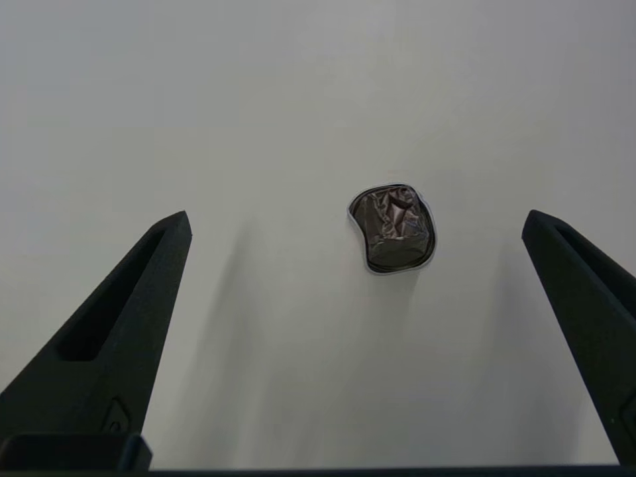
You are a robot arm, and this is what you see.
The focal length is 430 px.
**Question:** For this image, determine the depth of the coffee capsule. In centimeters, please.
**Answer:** 14 centimetres

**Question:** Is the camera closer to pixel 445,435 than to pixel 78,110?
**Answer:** yes

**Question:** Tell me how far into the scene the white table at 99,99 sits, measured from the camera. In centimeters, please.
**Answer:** 19 centimetres

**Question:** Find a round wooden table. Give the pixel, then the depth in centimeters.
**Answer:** I can't tell, because I don't see any round wooden table.

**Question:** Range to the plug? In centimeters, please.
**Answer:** I can't answer that: there isn't a plug in the photo.

